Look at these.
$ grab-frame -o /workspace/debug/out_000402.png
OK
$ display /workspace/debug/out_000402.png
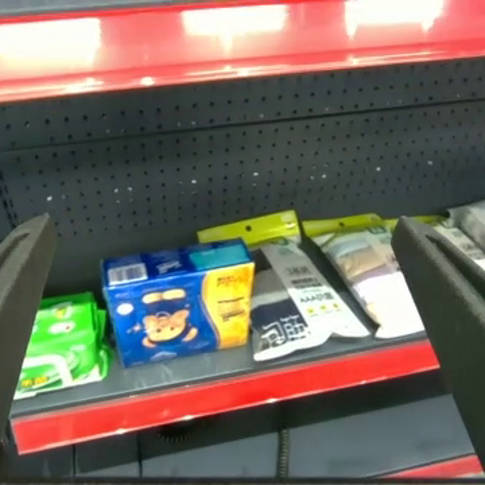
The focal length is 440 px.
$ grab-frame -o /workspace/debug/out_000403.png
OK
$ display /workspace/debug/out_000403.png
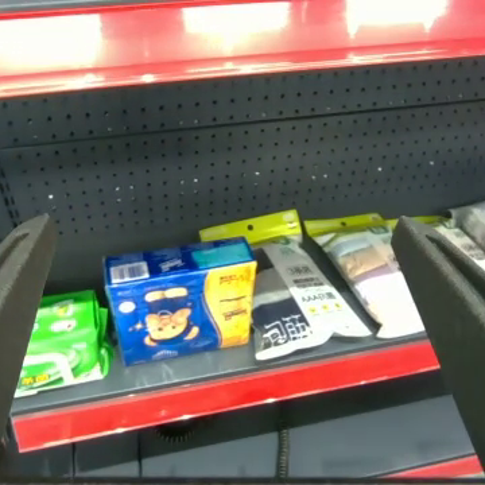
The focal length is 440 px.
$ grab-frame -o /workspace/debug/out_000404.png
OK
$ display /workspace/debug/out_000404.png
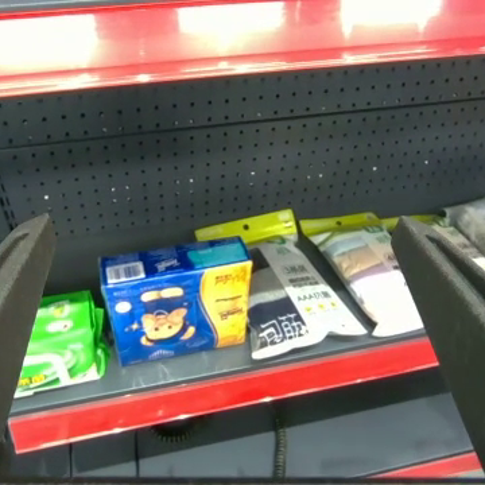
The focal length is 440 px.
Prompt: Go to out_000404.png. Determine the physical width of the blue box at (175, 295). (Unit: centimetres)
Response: Approximately 15.6 cm.

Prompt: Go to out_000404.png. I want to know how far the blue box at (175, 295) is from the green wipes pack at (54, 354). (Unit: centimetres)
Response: Estimated: 14.2 cm.

